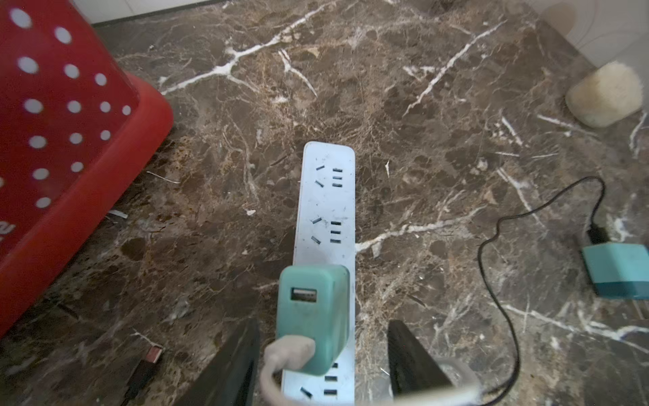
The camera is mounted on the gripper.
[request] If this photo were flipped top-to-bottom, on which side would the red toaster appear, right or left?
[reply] left
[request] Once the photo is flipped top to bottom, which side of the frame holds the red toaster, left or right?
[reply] left
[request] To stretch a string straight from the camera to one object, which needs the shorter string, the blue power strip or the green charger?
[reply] the green charger
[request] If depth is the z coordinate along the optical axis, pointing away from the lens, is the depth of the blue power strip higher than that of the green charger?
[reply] yes
